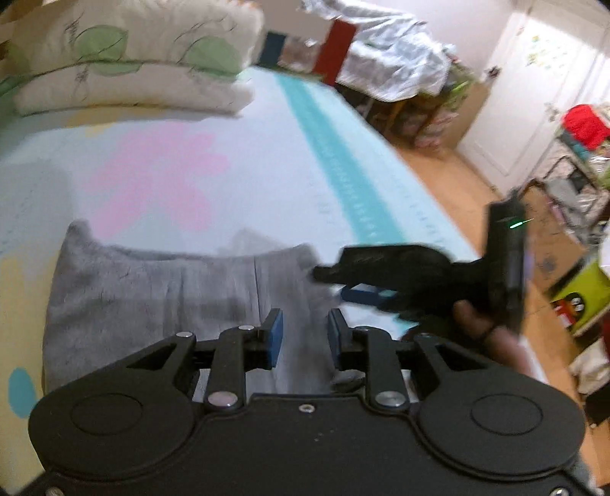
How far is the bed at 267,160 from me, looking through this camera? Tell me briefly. The camera sees the bed at 267,160 at a depth of 0.533 metres.
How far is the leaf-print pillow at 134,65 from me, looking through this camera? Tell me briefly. The camera sees the leaf-print pillow at 134,65 at a depth of 0.427 metres.
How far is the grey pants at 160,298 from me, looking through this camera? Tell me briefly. The camera sees the grey pants at 160,298 at a depth of 0.270 metres.
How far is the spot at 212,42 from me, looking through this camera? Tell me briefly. The camera sees the spot at 212,42 at a depth of 0.453 metres.
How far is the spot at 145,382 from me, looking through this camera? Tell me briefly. The camera sees the spot at 145,382 at a depth of 0.059 metres.
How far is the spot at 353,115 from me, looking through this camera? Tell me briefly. The camera sees the spot at 353,115 at a depth of 0.928 metres.
